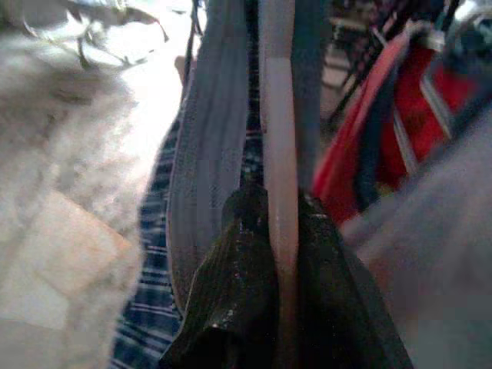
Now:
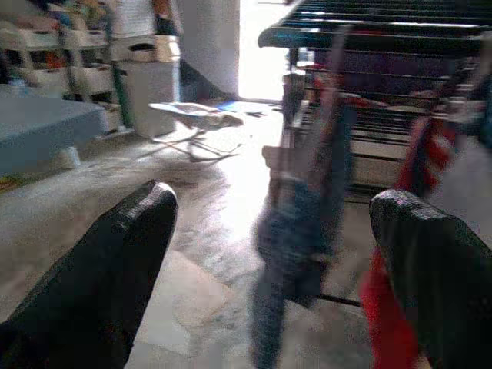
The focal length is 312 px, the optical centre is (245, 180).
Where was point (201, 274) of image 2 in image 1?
[88, 222]
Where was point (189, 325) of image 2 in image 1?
[68, 290]
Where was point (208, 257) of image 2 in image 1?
[100, 198]
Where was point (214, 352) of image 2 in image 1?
[100, 321]
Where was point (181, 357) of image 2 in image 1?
[55, 332]
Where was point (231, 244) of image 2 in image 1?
[130, 181]
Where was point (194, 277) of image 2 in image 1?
[79, 225]
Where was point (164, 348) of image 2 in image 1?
[32, 323]
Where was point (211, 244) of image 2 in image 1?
[105, 182]
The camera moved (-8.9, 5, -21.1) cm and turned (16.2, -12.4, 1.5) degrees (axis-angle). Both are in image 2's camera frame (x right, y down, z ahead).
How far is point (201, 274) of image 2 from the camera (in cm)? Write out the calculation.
Same point in image 1: (88, 222)
Lens distortion: small
With the camera's turn undone = (88, 222) rotated by (-16.2, 12.4, -1.5) degrees = (159, 314)
Parallax in x = 159 - 201 = -42 px
Pixels from centre = 159 - 245 = -86 px
Depth = (focal length * move right - pixels from centre * move ahead) / parallax = (312 * (-8.9) - (-86) * (-21.1)) / (-42) = (-2776.8 - 1814.6) / (-42) = -4591.4 / (-42) = 109.3 cm
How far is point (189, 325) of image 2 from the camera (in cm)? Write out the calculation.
Same point in image 1: (68, 290)
Lens distortion: small
With the camera's turn undone = (68, 290) rotated by (-16.2, 12.4, -1.5) degrees = (134, 390)
Parallax in y = 390 - 325 = 65 px
Pixels from centre = 390 - 180 = 210 px
Depth = (focal length * move down - pixels from centre * move ahead) / parallax = (312 * 5 - 210 * (-21.1)) / 65 = (1560 - (-4431)) / 65 = 5991 / 65 = 92.2 cm
